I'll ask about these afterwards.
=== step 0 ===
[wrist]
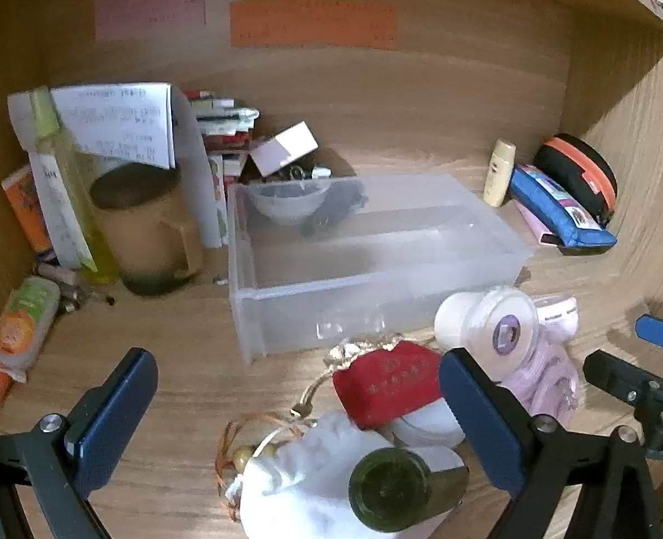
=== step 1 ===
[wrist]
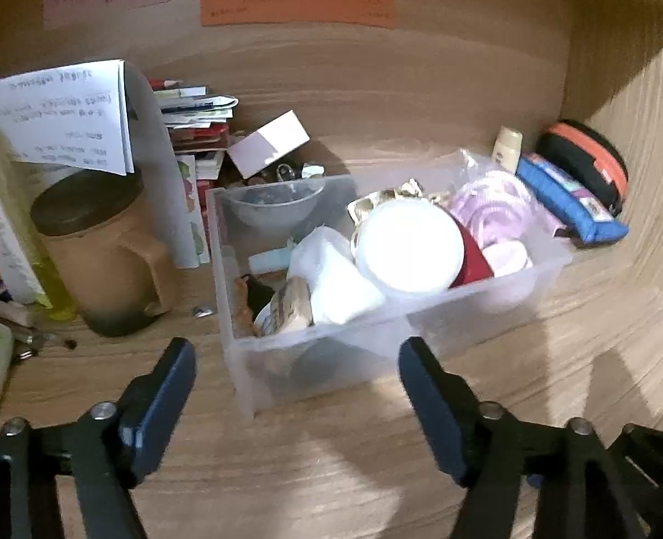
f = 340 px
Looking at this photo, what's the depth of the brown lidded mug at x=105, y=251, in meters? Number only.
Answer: 0.177
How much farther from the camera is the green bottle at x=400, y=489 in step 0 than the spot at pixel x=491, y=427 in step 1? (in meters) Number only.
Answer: 0.049
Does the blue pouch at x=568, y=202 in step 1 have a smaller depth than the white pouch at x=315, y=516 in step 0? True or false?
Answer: false
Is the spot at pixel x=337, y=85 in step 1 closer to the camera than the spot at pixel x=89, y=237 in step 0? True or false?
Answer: false
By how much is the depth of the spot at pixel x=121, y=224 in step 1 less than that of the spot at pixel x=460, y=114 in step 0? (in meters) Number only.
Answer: 0.249
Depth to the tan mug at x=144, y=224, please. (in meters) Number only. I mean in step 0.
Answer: 0.247
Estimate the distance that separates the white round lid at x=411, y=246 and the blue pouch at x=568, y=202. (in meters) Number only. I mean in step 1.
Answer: 0.296
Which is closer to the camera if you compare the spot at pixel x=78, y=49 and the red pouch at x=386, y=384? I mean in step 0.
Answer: red pouch at x=386, y=384
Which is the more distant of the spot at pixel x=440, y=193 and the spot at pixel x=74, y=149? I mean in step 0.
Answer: spot at pixel x=440, y=193
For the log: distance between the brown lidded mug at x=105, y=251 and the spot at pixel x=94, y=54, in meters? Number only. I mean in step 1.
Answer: 0.238
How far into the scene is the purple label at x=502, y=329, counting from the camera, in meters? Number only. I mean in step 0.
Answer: 0.210
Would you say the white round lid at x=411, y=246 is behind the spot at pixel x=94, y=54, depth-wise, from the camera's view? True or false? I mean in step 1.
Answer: false
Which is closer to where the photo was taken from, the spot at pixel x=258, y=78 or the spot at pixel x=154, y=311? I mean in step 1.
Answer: spot at pixel x=154, y=311
